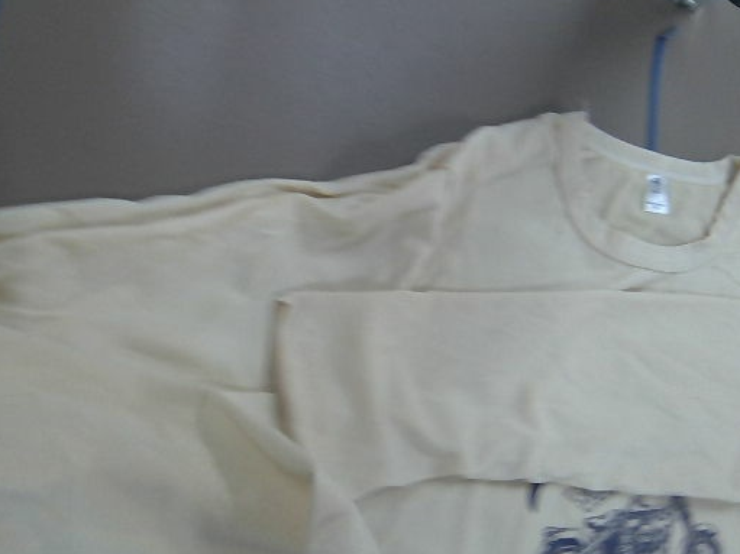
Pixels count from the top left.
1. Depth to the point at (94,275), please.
27.8 cm
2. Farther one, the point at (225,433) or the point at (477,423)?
The point at (477,423)
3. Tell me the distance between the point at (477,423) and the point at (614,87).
25.7 cm
